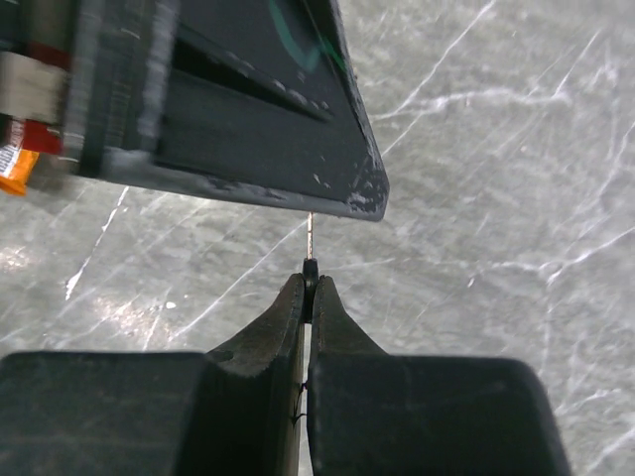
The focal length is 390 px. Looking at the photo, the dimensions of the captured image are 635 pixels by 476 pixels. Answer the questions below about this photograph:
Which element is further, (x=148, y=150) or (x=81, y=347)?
(x=81, y=347)

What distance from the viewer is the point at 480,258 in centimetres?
39.7

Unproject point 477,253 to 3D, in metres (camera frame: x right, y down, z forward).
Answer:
(0.156, 0.018, 0.397)

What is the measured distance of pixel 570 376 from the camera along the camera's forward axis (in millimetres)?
401

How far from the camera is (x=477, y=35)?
0.414 meters

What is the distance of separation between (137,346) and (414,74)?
14.87 inches

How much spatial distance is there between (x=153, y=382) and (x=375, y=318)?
35.9cm

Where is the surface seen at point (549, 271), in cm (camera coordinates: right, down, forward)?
(23.5, 3.7, 40.6)

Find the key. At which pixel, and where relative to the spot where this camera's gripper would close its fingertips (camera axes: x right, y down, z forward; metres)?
(313, 269), offset (0.001, -0.006, -0.006)

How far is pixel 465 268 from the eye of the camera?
395 mm

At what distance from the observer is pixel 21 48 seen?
0.061 meters

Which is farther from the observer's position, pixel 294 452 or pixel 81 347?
pixel 81 347

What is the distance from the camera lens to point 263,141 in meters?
0.090

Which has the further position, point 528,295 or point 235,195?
point 528,295

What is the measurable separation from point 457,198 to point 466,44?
0.167 meters

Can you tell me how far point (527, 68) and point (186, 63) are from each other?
0.451 m

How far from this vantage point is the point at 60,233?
349mm

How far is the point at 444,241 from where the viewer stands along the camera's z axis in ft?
1.292
